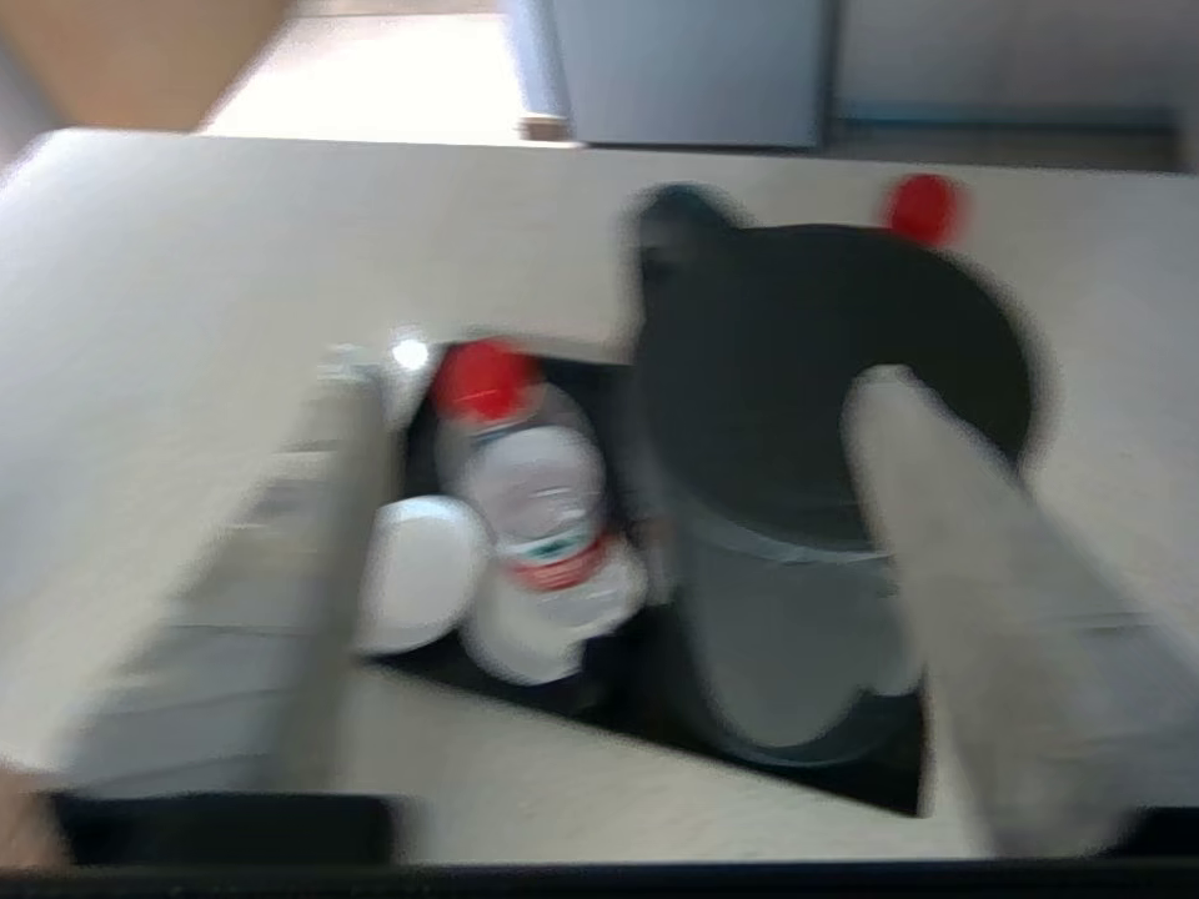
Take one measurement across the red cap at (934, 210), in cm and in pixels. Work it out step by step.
Physical span ≈ 5.1 cm
Edges: (887, 199), (961, 217)
Apparent span = sqrt((961 - 887)^2 + (217 - 199)^2) = 76 px
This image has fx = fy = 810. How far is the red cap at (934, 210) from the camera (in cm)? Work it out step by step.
Depth = focal length * physical span / apparent span = 810 * 5.1 / 76 = 54.4 cm
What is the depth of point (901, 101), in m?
1.731
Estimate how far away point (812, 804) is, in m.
0.384
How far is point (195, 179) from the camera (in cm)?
74.6
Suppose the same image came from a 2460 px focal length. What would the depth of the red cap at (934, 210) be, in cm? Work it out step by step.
Depth = focal length * physical span / apparent span = 2460 * 5.1 / 76 = 165.1 cm
